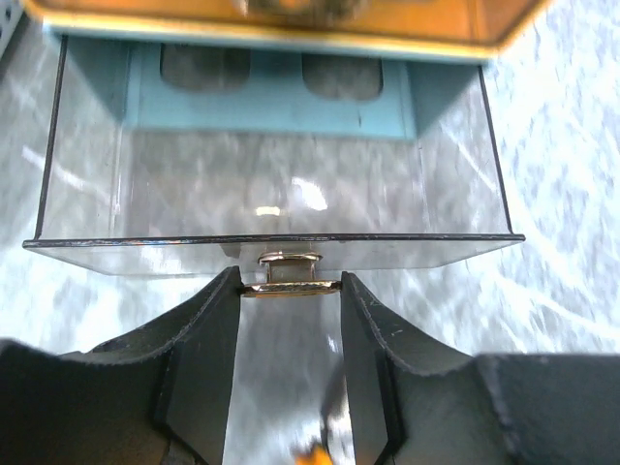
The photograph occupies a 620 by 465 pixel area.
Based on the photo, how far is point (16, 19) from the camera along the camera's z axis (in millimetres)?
192

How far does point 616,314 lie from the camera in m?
0.212

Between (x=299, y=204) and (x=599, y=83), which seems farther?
(x=599, y=83)

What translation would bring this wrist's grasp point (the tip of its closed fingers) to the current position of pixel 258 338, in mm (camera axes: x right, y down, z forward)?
(-18, 32, 33)

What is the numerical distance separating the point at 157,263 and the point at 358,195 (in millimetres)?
109

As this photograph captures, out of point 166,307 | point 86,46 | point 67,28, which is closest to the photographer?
point 67,28

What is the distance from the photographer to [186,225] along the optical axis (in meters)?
0.189

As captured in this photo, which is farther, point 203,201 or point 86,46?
point 203,201

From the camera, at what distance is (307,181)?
20.3 cm

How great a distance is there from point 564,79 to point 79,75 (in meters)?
0.277

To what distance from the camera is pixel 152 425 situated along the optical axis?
0.064m

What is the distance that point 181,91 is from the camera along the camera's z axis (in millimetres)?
199

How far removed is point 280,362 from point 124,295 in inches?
3.16

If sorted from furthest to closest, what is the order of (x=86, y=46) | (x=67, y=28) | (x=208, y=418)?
1. (x=86, y=46)
2. (x=67, y=28)
3. (x=208, y=418)

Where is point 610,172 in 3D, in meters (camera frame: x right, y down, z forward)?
(0.188, -0.039, 0.233)

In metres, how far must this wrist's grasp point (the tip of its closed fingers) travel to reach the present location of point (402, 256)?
0.046

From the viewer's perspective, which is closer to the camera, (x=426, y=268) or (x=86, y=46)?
(x=86, y=46)

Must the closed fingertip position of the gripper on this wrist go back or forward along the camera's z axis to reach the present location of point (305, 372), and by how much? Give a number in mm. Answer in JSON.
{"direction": "forward", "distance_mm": 32}

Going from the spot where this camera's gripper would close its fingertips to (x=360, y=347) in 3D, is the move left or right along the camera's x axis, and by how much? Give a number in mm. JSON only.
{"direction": "right", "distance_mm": 20}

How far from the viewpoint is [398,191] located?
21.0cm

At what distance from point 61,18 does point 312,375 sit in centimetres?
17.0

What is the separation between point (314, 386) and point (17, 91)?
0.691ft

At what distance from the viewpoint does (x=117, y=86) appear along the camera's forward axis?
182mm

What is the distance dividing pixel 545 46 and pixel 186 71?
0.231 metres

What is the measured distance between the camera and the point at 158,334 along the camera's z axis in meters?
0.083

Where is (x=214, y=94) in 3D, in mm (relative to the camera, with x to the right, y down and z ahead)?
(-50, -75, 202)

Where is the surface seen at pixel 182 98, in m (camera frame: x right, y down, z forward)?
(-0.067, -0.072, 0.199)
